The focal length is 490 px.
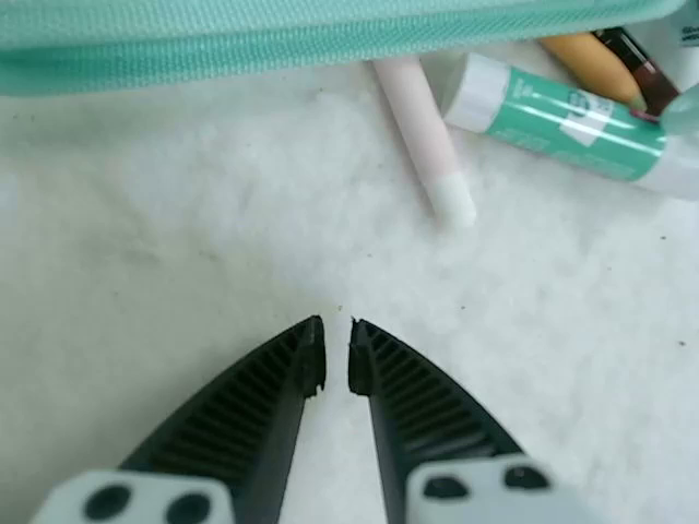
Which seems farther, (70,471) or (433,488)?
(70,471)

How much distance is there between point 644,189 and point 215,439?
17.3 centimetres

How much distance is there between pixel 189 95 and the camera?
0.15m

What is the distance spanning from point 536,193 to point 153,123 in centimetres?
13.1

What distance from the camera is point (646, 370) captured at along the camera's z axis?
0.596 feet

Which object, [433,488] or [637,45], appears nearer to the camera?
[433,488]

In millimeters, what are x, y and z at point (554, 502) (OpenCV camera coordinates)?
(29, 36, 73)

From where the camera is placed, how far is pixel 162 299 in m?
0.15

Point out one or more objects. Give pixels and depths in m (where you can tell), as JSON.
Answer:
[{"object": "pale pink stick", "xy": [421, 142], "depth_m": 0.160}, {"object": "white-and-green tube", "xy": [558, 119], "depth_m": 0.161}, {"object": "white table", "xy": [142, 251], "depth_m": 0.150}, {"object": "pouch", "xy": [272, 45]}]

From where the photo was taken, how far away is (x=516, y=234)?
17.6 cm

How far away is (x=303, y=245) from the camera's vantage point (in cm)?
16.0

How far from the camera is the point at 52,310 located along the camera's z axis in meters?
0.14

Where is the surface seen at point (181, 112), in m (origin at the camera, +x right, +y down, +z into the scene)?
(-0.055, -0.046, 0.154)

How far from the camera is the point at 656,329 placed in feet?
0.60

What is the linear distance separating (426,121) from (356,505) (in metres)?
0.13

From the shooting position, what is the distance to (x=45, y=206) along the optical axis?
14.4 centimetres

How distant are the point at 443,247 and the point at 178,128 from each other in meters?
0.09
